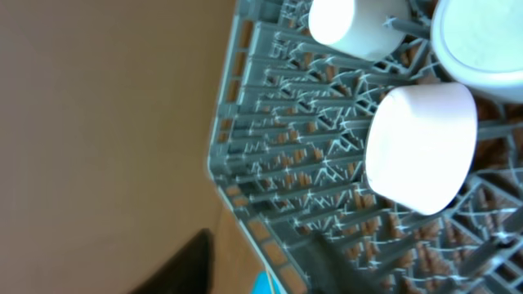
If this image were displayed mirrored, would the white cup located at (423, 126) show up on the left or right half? Left.
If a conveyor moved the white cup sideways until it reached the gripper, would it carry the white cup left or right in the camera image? Left.
